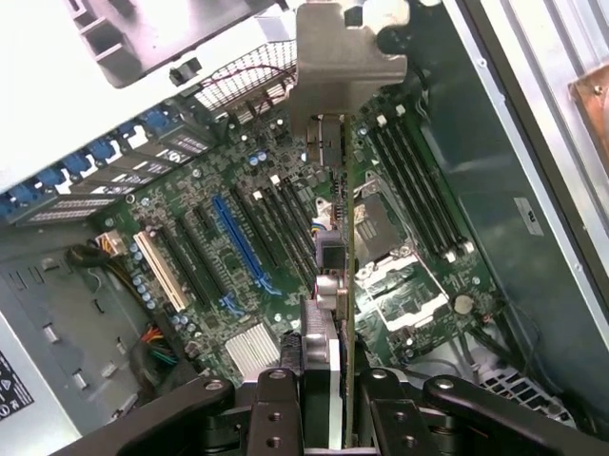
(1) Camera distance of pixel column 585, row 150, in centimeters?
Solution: 38.8 centimeters
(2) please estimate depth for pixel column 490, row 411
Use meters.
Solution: 0.088 meters
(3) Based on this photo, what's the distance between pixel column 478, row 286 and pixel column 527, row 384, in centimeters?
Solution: 10.3 centimeters
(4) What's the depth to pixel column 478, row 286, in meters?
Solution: 0.378 meters
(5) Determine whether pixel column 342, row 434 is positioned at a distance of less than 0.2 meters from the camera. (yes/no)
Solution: yes
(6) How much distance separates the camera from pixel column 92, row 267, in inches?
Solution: 12.9 inches
